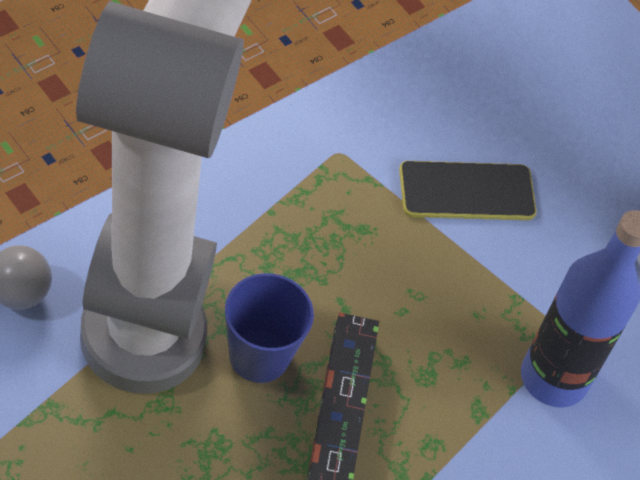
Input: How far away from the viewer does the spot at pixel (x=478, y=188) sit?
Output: approx. 2.02 metres
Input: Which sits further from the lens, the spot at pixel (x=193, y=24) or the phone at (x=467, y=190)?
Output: the phone at (x=467, y=190)
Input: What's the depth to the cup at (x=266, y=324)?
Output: approx. 1.87 metres
